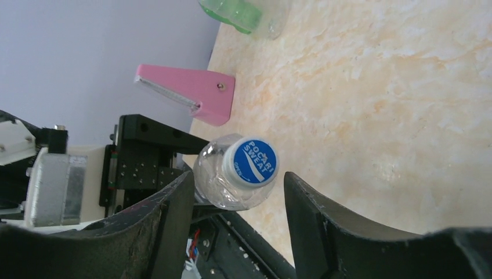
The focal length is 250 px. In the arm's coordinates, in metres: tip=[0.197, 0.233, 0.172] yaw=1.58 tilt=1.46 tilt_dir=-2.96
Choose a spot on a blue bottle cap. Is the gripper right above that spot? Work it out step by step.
Blue bottle cap: pixel (250, 161)
Where the gripper would land: (239, 175)
Error right in the image ≈ 0.016 m
Error up in the image ≈ 0.003 m
Image right, in the arm's axes = (cos(yaw), sin(yaw)) = (cos(1.58), sin(1.58)) = (-0.009, 1.000)
Image up, in the arm's axes = (-sin(yaw), cos(yaw)) = (-1.000, -0.009)
Move = error right × image right + error up × image up = 0.016 × (-0.009, 1.000) + 0.003 × (-1.000, -0.009) = (-0.003, 0.016) m
Target = tip + move = (0.197, 0.233) + (-0.003, 0.016) = (0.194, 0.249) m
Length of the move = √((-0.003)² + 0.016²) = 0.016 m
Lined up (within 0.02 m)? 0.016 < 0.02, so yes
